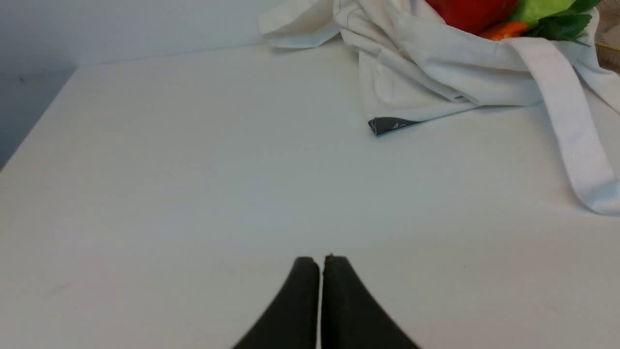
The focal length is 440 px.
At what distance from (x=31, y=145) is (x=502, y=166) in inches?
16.57

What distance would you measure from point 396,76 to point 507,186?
0.14 metres

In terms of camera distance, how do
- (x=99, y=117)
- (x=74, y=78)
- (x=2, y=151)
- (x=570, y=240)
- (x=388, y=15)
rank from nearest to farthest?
(x=570, y=240) → (x=388, y=15) → (x=99, y=117) → (x=74, y=78) → (x=2, y=151)

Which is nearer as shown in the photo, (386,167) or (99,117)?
(386,167)

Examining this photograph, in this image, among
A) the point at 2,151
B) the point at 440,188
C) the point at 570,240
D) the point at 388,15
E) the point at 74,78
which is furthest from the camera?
the point at 2,151

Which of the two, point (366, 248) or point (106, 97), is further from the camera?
point (106, 97)

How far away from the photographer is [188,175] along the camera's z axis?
364 millimetres

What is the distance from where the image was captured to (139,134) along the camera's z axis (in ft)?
1.37

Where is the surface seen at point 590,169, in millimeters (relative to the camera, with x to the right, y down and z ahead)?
(178, -7, 281)

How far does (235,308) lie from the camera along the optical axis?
26.4 centimetres

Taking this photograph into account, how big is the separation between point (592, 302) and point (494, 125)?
0.17 meters

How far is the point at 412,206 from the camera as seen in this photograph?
0.31 meters

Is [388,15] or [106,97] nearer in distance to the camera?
[388,15]

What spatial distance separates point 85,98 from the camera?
1.565ft

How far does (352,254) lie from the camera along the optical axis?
0.940 ft

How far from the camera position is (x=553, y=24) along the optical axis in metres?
0.35

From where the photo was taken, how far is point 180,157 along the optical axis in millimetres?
383

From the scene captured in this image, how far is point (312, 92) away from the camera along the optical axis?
44.7 centimetres

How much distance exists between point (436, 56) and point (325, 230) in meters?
0.17

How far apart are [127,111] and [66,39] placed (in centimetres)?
15.4

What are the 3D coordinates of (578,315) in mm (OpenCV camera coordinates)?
(145, 74, 240)

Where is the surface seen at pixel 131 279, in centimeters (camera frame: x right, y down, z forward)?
(-11.8, 6.5, 28.8)
